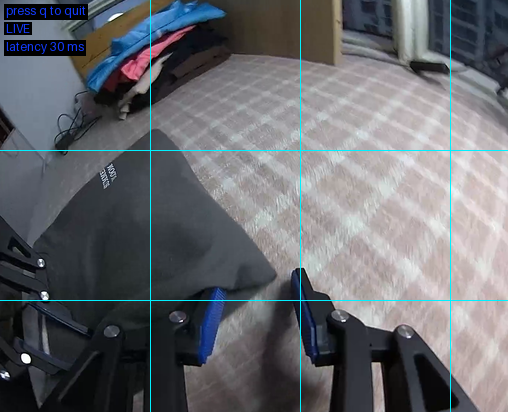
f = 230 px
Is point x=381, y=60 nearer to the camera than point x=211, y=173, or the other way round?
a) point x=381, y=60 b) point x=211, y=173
b
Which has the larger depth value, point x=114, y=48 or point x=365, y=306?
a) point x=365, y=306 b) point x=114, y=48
b
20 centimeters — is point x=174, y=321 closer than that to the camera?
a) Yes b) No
a
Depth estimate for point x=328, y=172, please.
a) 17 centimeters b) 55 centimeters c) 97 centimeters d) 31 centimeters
a
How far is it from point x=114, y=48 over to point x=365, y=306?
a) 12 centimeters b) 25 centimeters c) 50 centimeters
c
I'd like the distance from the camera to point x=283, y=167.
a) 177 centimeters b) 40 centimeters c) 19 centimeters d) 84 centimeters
c
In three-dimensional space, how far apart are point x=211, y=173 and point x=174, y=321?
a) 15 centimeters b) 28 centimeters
a
